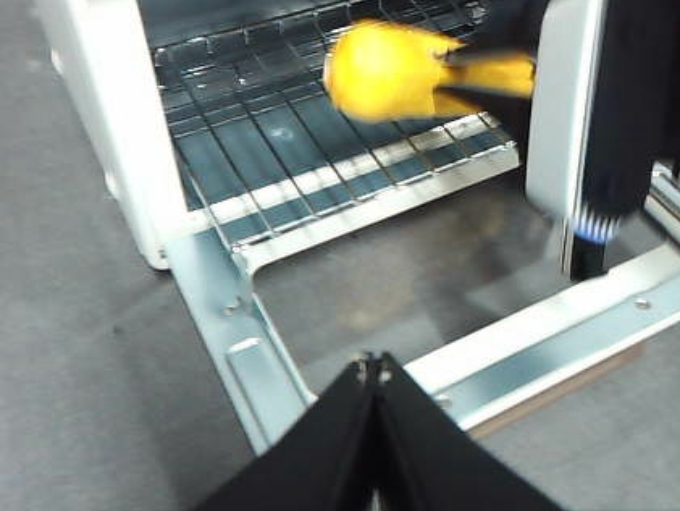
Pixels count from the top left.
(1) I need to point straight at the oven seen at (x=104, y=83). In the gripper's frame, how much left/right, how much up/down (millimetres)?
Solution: left by 110 millimetres / up by 22 millimetres
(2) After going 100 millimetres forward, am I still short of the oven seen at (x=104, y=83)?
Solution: yes
